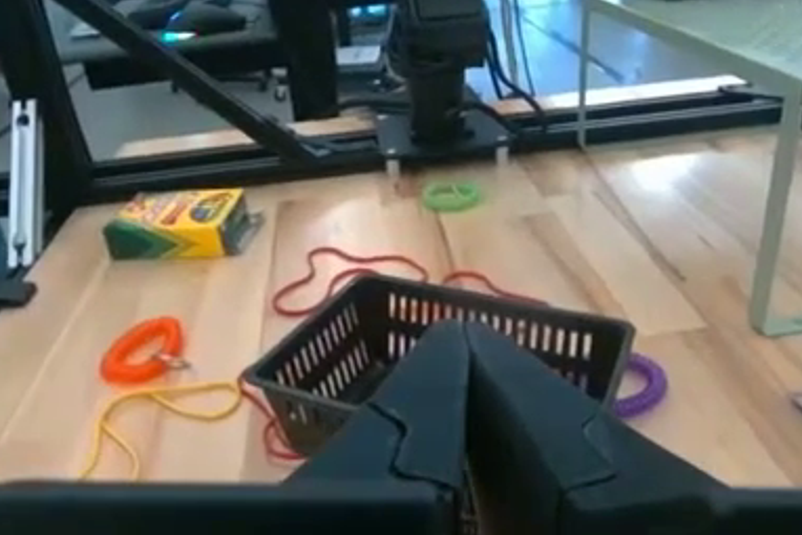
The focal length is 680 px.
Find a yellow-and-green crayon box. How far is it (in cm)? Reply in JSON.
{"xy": [192, 223], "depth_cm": 53.8}
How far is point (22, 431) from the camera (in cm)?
37.5
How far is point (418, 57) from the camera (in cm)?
63.2
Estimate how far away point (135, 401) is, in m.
0.390
